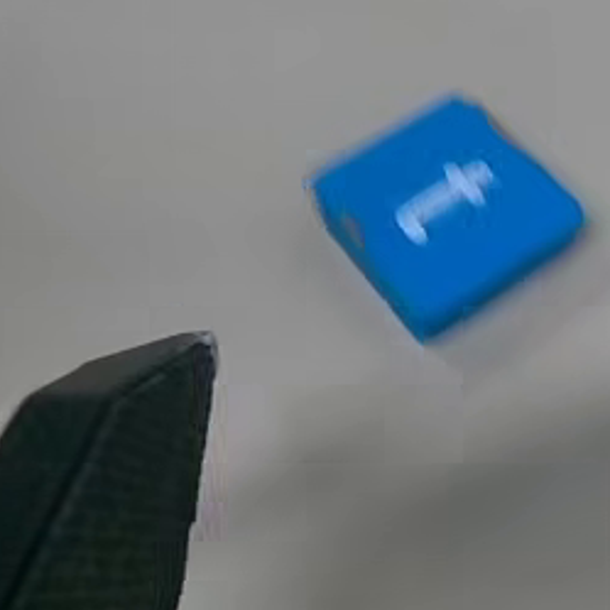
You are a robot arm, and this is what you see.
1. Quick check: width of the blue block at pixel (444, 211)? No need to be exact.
0.03 metres
